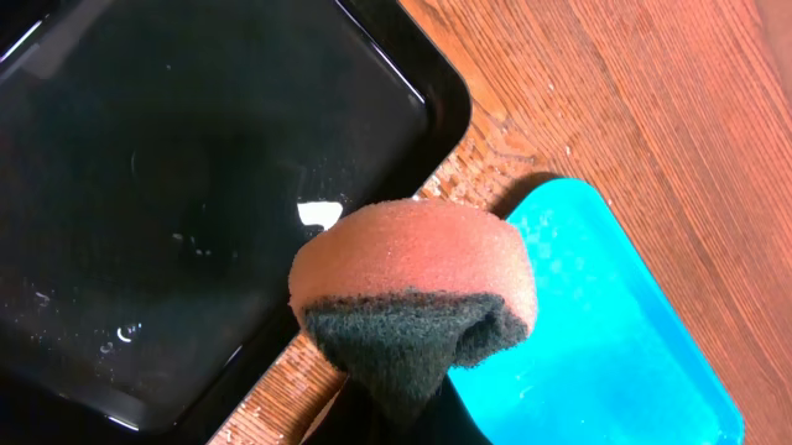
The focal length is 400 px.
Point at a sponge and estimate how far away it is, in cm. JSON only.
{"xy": [413, 300], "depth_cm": 6.6}
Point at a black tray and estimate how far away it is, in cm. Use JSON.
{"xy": [202, 113], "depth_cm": 20.8}
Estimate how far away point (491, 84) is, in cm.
26.8
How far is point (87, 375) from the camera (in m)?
0.209
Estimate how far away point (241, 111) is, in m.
0.215
